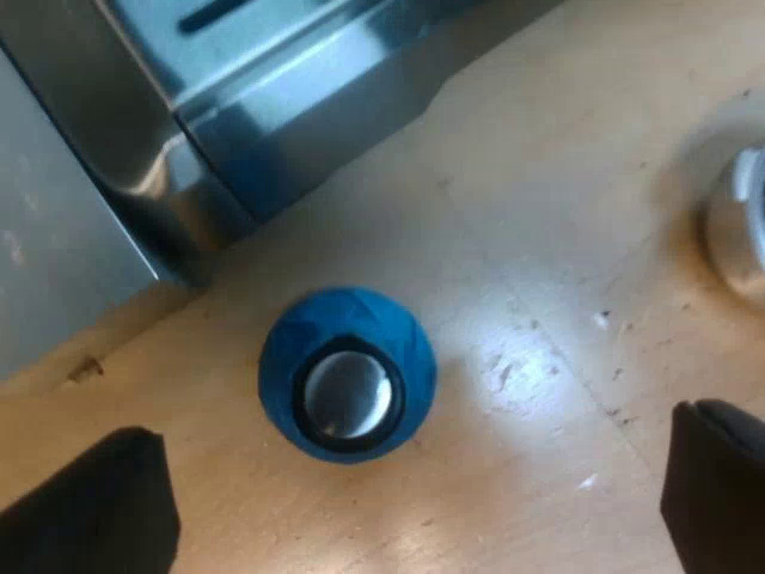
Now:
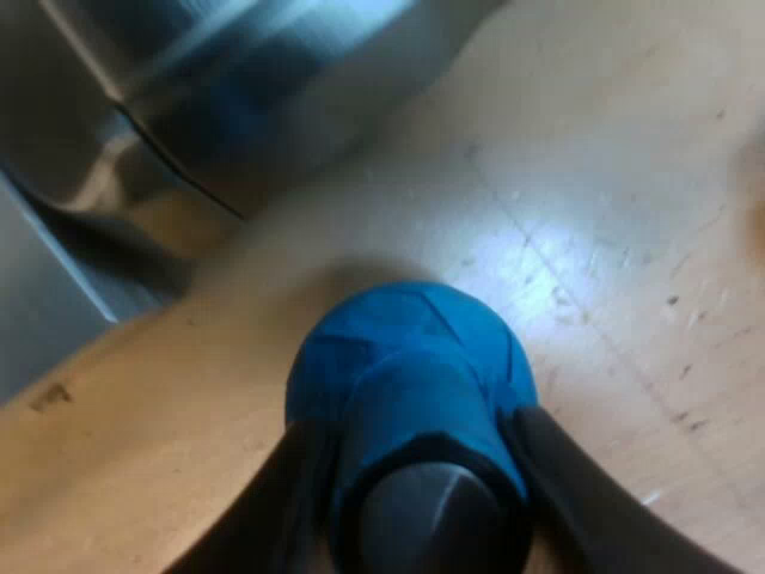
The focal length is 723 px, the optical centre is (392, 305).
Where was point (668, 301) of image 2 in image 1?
[602, 314]
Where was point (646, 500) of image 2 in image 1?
[585, 483]
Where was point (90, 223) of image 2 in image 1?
[142, 207]
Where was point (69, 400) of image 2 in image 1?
[102, 374]
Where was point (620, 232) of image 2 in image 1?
[563, 255]
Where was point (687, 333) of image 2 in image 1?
[619, 340]
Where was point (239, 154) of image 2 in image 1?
[259, 161]
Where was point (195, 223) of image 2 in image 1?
[220, 217]
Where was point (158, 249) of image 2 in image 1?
[190, 237]
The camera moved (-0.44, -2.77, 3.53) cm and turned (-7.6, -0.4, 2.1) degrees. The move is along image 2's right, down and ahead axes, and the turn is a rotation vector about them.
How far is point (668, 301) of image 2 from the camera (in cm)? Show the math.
Same point in image 1: (602, 314)
Lens distortion: small
Corrected for the turn = (602, 314) rotated by (7.6, 0.4, -2.1) degrees = (608, 210)
Disparity in y = 210 - 301 = -91 px
Pixels from centre = 210 - 305 = -95 px
Depth = (focal length * move down - pixels from centre * move ahead) / disparity = (723 * (-2.77) - (-95) * 3.53) / (-91) = (-2002.71 - (-335.35)) / (-91) = -1667.36 / (-91) = 18.3 cm
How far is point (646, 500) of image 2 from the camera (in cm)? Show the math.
Same point in image 1: (585, 483)
Lens distortion: small
Corrected for the turn = (585, 483) rotated by (7.6, 0.4, -2.1) degrees = (591, 377)
Disparity in y = 377 - 500 = -123 px
Pixels from centre = 377 - 305 = 72 px
Depth = (focal length * move down - pixels from centre * move ahead) / disparity = (723 * (-2.77) - 72 * 3.53) / (-123) = (-2002.71 - 254.16) / (-123) = -2256.87 / (-123) = 18.3 cm
